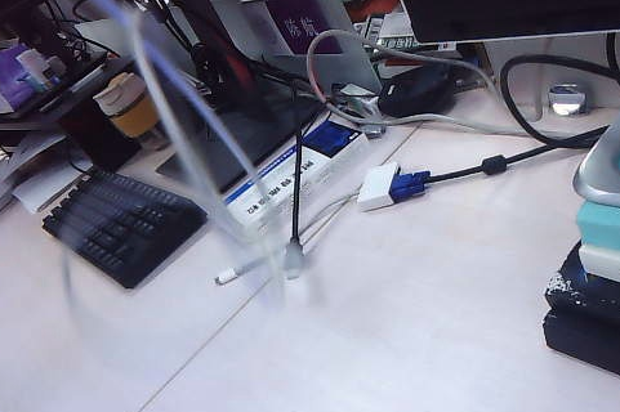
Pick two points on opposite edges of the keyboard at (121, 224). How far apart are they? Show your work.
Physical size ~ 13.6 cm
Edge pixels: (93, 263), (150, 185)
Size in the image = sqrt((150 - 93)**2 + (263 - 185)**2) = 97 px
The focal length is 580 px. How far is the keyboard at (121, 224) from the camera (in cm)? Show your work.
Distance = focal length * physical size / size in the image = 580 * 13.6 / 97 = 81.3 cm
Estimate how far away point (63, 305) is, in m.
0.77
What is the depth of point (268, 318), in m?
0.57
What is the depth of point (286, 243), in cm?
64.7
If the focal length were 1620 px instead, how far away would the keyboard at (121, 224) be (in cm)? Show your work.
Distance = focal length * physical size / size in the image = 1620 * 13.6 / 97 = 227.1 cm
